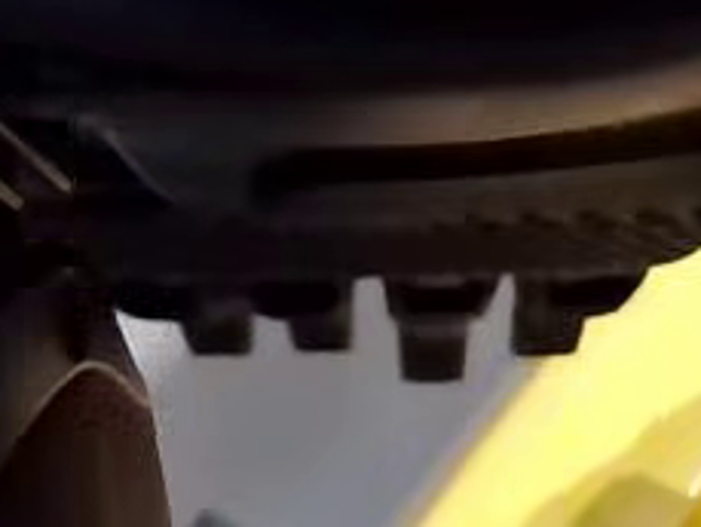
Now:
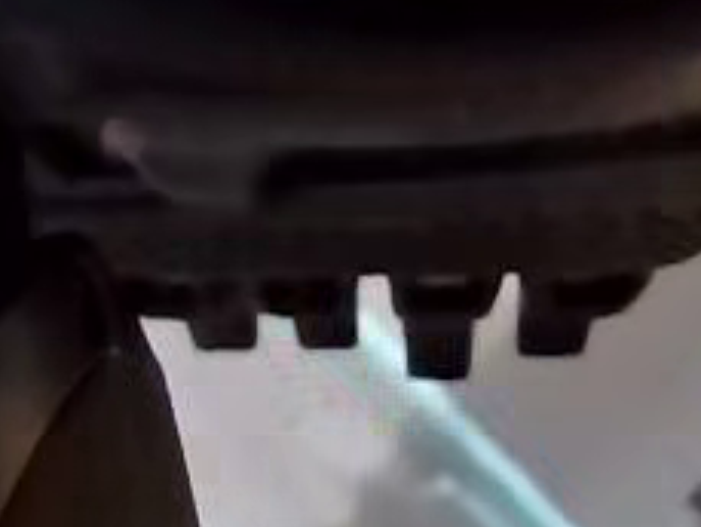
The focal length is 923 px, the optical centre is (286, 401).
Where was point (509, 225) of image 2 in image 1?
on the gripper
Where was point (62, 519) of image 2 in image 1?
on the gripper
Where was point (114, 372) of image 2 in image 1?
on the gripper
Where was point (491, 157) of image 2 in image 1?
on the gripper
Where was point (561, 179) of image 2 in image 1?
on the gripper
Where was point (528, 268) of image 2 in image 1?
on the gripper
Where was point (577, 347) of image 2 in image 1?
on the gripper
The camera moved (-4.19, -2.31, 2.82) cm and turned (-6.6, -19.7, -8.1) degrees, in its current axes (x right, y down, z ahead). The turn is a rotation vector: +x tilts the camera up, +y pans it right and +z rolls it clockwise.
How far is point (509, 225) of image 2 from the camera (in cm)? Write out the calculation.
Match in image 1: it moves with the camera, so can't triangulate
Estimated depth: about 7.2 cm
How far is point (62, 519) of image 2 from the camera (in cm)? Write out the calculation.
Match in image 1: it moves with the camera, so can't triangulate
Estimated depth: about 6.0 cm
